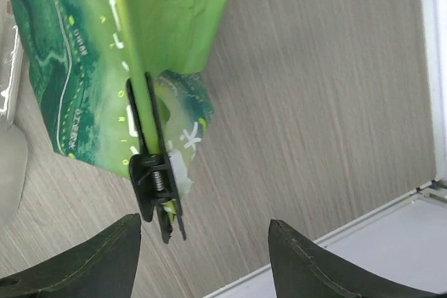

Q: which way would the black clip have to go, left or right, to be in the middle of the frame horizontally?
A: Right
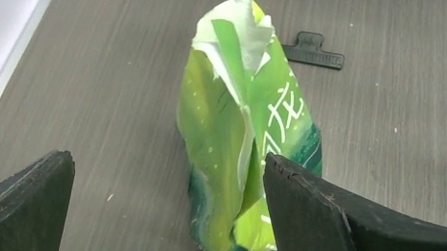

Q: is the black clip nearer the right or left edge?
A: Right
